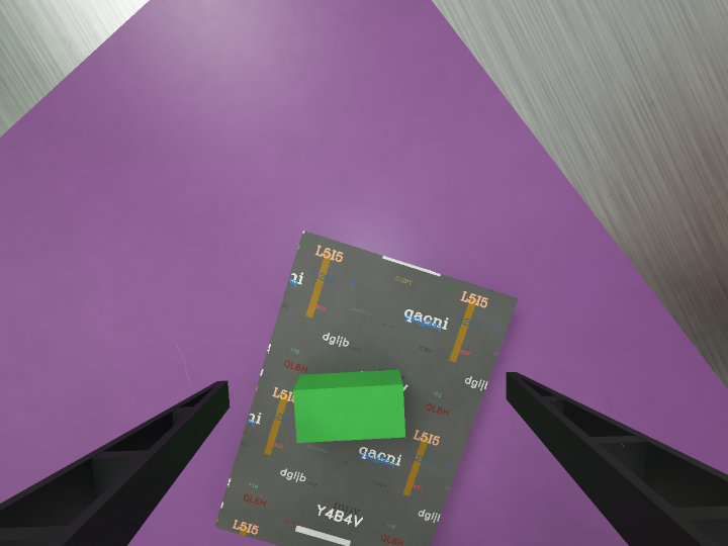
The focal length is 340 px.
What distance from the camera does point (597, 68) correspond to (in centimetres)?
18.2

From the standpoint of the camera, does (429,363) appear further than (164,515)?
No

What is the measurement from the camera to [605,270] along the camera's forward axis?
19.1 centimetres

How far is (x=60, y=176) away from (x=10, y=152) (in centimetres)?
2.9

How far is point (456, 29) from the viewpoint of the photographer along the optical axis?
0.592ft

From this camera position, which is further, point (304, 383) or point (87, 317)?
point (87, 317)

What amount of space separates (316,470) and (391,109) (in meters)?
0.201

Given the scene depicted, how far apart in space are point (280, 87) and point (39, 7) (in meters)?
0.132

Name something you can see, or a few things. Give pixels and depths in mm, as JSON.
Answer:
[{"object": "block", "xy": [349, 406], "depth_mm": 164}, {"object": "book", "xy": [361, 334], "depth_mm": 181}]

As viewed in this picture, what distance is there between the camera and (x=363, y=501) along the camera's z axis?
189mm

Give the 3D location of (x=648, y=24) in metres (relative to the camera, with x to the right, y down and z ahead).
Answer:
(0.151, -0.132, 0.180)

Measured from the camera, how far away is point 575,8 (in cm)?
17.9

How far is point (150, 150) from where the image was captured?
0.185m

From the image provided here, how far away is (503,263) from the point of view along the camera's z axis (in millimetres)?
190

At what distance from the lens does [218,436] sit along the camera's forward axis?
0.653ft

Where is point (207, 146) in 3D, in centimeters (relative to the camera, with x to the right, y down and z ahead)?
(-8.5, -6.9, 18.5)

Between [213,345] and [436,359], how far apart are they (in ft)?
0.411
